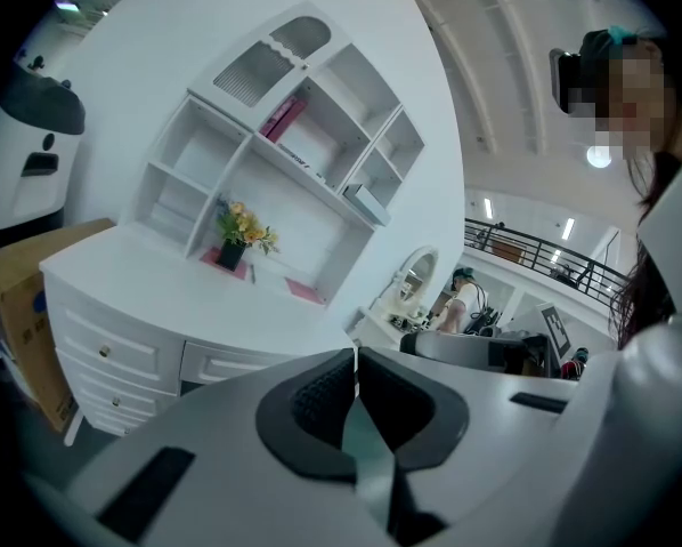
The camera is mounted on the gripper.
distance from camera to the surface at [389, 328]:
1.37 meters
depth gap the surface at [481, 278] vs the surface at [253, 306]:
2.77 meters
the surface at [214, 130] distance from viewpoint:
0.56 meters
